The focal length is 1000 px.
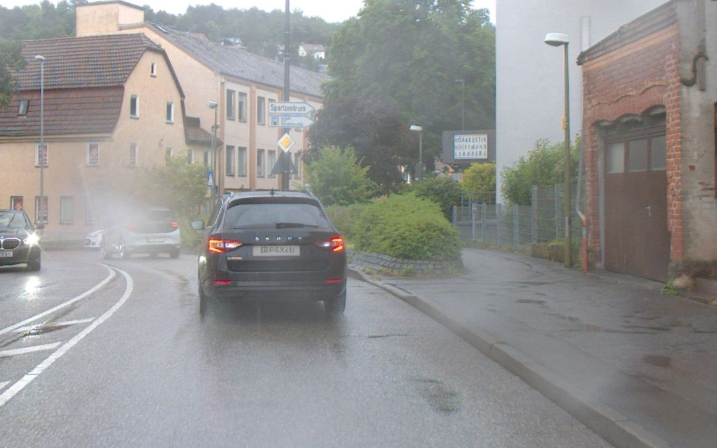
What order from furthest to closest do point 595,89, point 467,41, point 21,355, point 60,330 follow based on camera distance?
point 467,41 → point 595,89 → point 60,330 → point 21,355

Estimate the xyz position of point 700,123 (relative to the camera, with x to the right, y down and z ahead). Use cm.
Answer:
(450, -128, 1356)

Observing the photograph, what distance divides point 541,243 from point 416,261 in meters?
5.03

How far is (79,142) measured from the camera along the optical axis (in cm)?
5617

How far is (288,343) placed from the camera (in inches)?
380

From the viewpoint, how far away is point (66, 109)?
2243 inches

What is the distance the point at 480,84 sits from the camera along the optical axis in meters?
62.6

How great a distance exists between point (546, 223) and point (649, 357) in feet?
42.8

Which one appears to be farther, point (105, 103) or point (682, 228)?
point (105, 103)

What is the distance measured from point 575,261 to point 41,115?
4549 centimetres

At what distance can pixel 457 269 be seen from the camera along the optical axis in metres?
17.6

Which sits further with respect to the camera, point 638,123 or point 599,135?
point 599,135

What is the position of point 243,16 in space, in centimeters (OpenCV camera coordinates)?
(-332, -568, 2829)

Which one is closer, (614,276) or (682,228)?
(682,228)

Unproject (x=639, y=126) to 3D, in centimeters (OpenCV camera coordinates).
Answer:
(427, -142, 1555)

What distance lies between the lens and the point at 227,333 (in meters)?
10.4

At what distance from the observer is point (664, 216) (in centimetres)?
1471

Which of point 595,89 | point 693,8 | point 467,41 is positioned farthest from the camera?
point 467,41

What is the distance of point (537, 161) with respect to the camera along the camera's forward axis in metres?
24.6

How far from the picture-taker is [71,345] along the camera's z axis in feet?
31.2

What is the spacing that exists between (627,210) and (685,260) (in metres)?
2.71

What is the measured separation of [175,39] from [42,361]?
6218cm

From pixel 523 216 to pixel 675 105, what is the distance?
9955 millimetres
